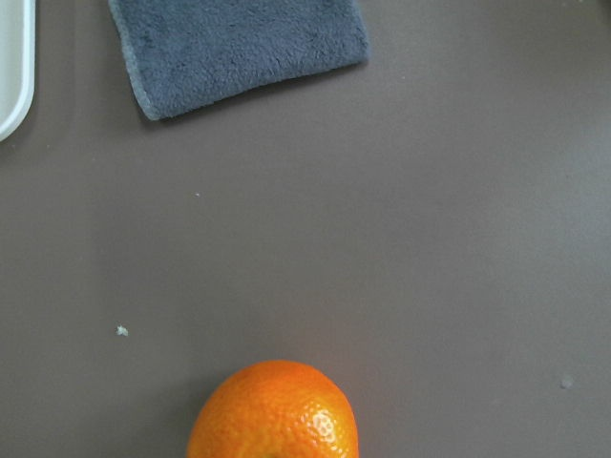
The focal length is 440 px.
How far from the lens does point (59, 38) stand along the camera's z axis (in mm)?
247

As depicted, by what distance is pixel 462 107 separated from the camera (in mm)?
232

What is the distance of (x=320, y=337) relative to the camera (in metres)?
0.222

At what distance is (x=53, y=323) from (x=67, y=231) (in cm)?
4.9

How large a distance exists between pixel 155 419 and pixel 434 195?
182 mm

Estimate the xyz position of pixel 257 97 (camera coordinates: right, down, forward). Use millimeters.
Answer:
(-27, -70, 238)

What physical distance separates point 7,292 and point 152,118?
120 millimetres

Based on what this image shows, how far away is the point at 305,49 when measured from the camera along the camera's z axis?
0.226m

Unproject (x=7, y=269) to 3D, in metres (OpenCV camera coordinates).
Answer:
(-0.159, 0.022, 0.234)

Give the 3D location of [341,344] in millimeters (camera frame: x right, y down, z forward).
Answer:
(17, 59, 221)

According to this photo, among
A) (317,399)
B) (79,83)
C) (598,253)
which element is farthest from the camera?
(79,83)

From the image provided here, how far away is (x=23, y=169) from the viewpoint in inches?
9.44

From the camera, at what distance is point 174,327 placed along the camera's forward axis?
0.743 feet

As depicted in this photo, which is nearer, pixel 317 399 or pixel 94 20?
pixel 317 399

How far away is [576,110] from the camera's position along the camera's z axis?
22.9 centimetres

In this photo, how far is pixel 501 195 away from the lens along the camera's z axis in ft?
0.741

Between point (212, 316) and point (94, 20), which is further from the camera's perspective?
point (94, 20)

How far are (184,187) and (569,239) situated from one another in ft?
0.653

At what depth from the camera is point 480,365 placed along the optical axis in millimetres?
217

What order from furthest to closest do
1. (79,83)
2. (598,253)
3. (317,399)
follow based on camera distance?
1. (79,83)
2. (598,253)
3. (317,399)

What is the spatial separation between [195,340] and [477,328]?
0.466 ft

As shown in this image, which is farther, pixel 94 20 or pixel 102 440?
pixel 94 20

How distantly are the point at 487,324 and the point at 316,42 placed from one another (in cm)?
16.7
